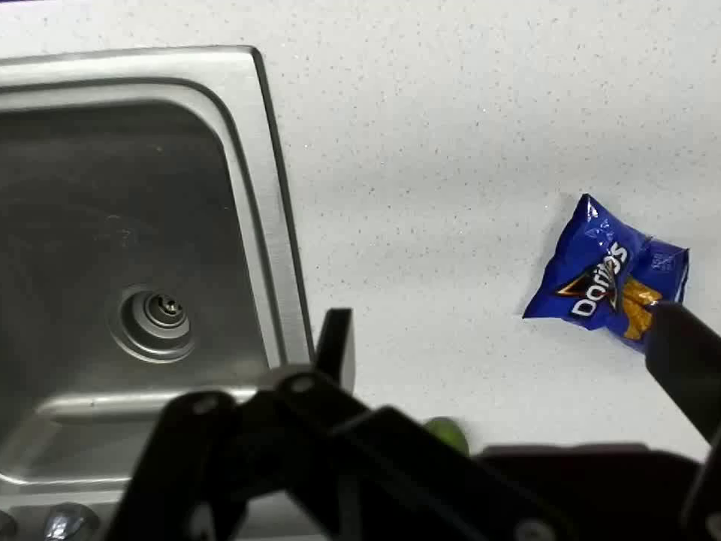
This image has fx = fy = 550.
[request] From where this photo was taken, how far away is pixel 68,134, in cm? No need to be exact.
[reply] approximately 61 centimetres
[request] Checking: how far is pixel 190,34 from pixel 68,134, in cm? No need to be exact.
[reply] approximately 25 centimetres
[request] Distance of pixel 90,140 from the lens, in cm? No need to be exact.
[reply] approximately 61 centimetres
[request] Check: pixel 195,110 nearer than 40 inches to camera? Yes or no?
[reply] yes
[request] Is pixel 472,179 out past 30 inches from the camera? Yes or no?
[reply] no
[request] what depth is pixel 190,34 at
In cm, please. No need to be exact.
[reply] approximately 44 centimetres
